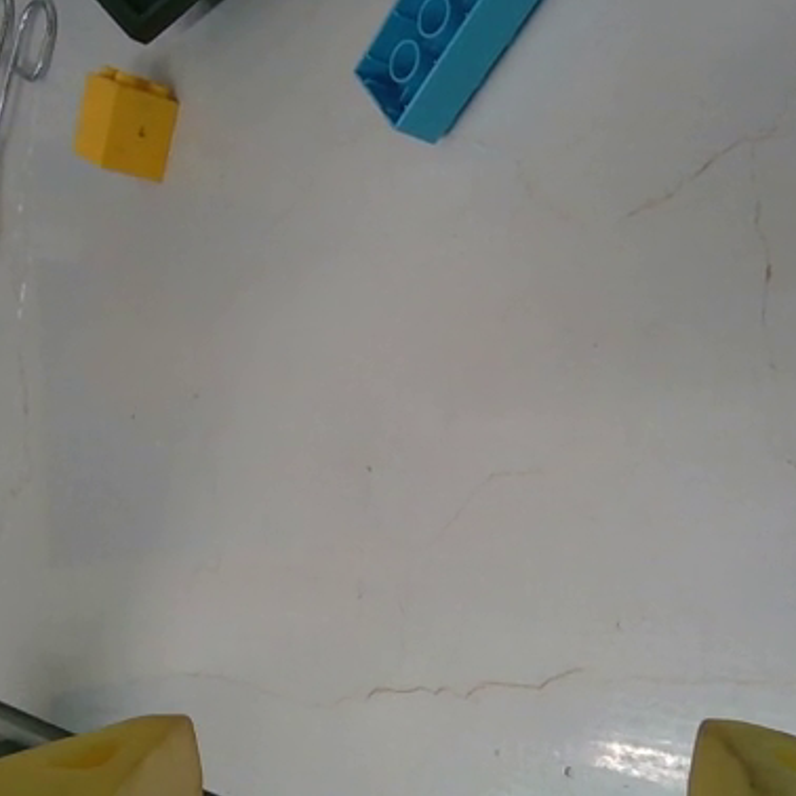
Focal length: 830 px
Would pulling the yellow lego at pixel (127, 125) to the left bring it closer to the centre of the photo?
no
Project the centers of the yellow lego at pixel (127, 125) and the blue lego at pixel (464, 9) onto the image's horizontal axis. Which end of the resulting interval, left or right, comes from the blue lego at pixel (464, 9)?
right
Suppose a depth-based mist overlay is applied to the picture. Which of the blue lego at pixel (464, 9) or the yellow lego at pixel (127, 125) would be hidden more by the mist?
the yellow lego
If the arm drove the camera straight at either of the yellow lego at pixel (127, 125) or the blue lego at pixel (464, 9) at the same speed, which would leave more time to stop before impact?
the yellow lego
